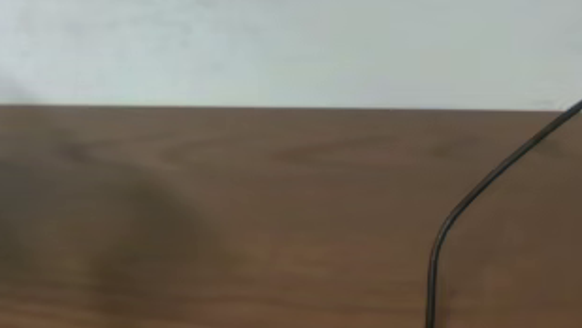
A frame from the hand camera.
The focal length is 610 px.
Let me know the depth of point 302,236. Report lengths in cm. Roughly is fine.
Looks like 43cm.

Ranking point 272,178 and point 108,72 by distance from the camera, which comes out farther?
My answer is point 108,72.

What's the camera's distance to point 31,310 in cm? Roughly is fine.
Roughly 39cm from the viewpoint.

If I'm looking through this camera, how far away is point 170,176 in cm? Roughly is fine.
52cm from the camera.

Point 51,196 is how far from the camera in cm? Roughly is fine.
Roughly 51cm from the viewpoint.

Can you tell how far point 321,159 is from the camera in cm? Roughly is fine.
53cm from the camera.

